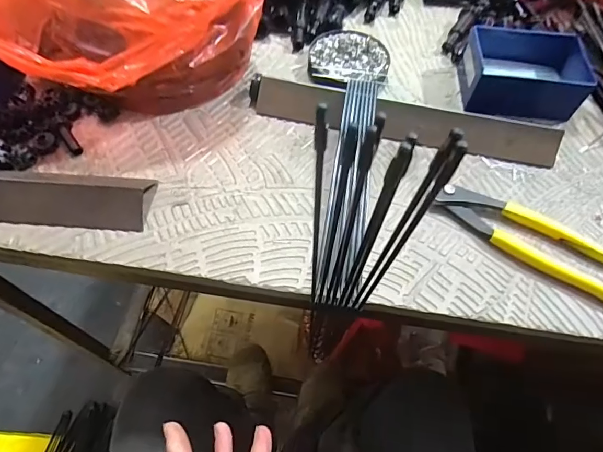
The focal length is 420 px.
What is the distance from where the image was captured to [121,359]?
93.1cm

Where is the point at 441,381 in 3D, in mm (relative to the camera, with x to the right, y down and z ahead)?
(177, 196, 531)

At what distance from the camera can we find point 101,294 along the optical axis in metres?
1.17

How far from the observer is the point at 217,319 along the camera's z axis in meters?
0.99

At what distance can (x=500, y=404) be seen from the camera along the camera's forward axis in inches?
43.46

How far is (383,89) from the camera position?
0.44 metres

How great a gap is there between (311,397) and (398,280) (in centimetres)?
59.3

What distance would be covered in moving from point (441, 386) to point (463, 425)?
0.159 ft

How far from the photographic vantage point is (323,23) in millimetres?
472

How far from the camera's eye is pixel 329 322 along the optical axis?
37.39 inches

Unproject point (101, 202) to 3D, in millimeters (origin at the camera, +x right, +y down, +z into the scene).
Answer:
(-160, -19, 335)

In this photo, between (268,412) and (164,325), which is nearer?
(268,412)

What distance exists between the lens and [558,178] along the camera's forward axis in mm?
392

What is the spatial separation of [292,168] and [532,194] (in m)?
0.22

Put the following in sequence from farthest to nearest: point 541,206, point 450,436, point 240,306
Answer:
1. point 240,306
2. point 450,436
3. point 541,206

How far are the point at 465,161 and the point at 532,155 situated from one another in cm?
6.4

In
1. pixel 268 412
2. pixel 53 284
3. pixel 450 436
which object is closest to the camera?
pixel 450 436

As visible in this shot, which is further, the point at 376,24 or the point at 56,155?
the point at 376,24

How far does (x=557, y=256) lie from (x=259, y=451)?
0.28 meters

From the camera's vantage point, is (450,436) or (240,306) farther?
(240,306)

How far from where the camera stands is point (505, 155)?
0.40m

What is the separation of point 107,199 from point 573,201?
40.3cm

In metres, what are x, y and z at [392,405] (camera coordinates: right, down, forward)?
(0.114, 0.226, 0.528)
